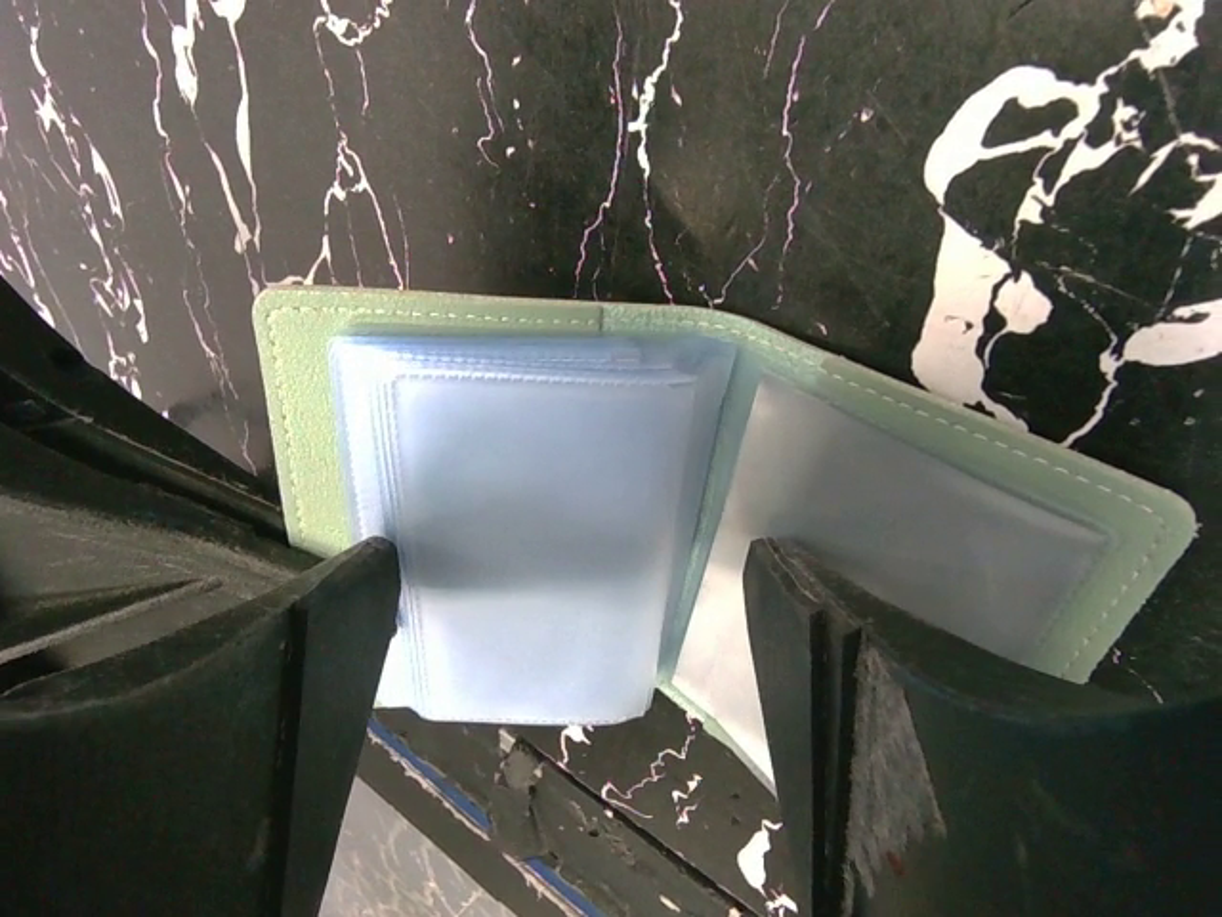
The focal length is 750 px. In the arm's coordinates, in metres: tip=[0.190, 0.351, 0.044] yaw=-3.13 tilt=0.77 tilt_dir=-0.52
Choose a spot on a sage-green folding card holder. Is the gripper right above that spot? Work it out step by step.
Sage-green folding card holder: pixel (1016, 543)
Going straight down, the gripper lands at: (571, 550)
Error right in the image ≈ 0.072 m
Error up in the image ≈ 0.021 m
Image right, in the arm's axes = (cos(yaw), sin(yaw)) = (cos(-3.13), sin(-3.13)) = (-1.000, -0.012)
Image up, in the arm's axes = (-sin(yaw), cos(yaw)) = (0.012, -1.000)
Move = error right * image right + error up * image up = 0.072 * (-1.000, -0.012) + 0.021 * (0.012, -1.000) = (-0.072, -0.022) m
Target = tip + move = (0.190, 0.351) + (-0.072, -0.022) = (0.118, 0.329) m
Distance to move = sqrt((-0.072)^2 + (-0.022)^2) = 0.075 m
Lined up (within 0.02 m)? 0.075 >= 0.02, so no
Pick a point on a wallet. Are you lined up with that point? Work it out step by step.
Wallet: pixel (575, 467)
Going straight down, the gripper lands at: (571, 550)
Error right in the image ≈ 0.004 m
Error up in the image ≈ 0.022 m
Image right, in the arm's axes = (cos(yaw), sin(yaw)) = (cos(-3.13), sin(-3.13)) = (-1.000, -0.012)
Image up, in the arm's axes = (-sin(yaw), cos(yaw)) = (0.012, -1.000)
Move = error right * image right + error up * image up = 0.004 * (-1.000, -0.012) + 0.022 * (0.012, -1.000) = (-0.004, -0.022) m
Target = tip + move = (0.190, 0.351) + (-0.004, -0.022) = (0.186, 0.329) m
Distance to move = sqrt((-0.004)^2 + (-0.022)^2) = 0.022 m
Lined up (within 0.02 m)? 0.022 >= 0.02, so no
